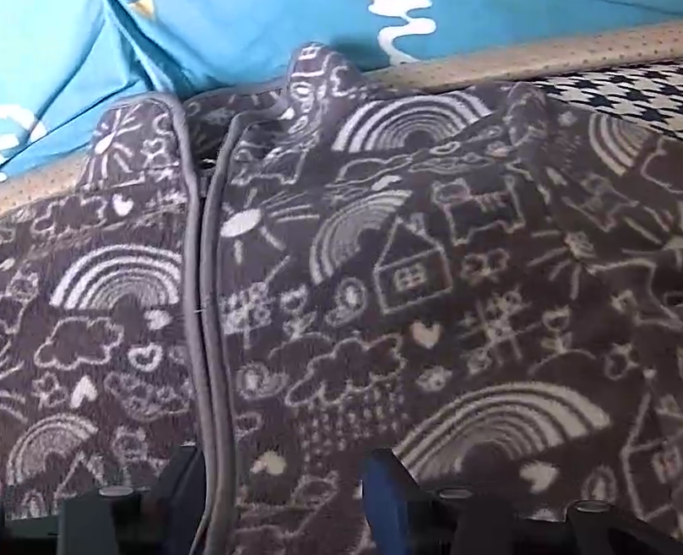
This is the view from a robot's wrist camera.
<question>Which is the closer of the two, the point at (560,295) or the point at (409,12)?</question>
<answer>point at (560,295)</answer>
<question>Please compute the straight-line distance between the point at (447,218) and the point at (448,176). (in cm)</question>
<answer>2.4</answer>
<question>Depth of the point at (8,329) from the viewer? (in cm)</question>
<answer>25.8</answer>
<question>Report the depth value at the point at (448,176). (in cm)</question>
<answer>26.4</answer>
